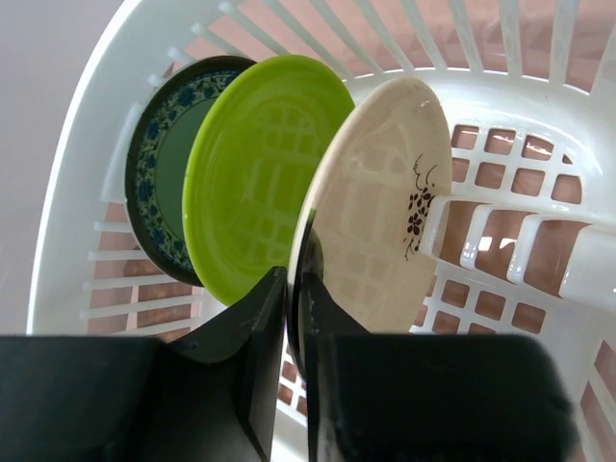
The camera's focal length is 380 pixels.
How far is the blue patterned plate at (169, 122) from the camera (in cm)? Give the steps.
Physical span: about 12.0 cm
Opposite edges: (154, 263), (202, 60)
Span in pixels = sqrt((202 - 154)^2 + (263 - 60)^2) = 209 px
Depth = focal length * physical span / span in pixels = 380 * 12.0 / 209 = 21.8 cm
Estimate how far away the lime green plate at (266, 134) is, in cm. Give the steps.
Physical span: about 13.1 cm
Opposite edges: (205, 286), (302, 56)
Span in pixels = sqrt((302 - 205)^2 + (286 - 56)^2) = 250 px
Depth = focal length * physical span / span in pixels = 380 * 13.1 / 250 = 19.9 cm
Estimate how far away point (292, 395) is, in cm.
32.0
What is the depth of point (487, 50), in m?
0.198
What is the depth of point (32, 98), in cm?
35.0
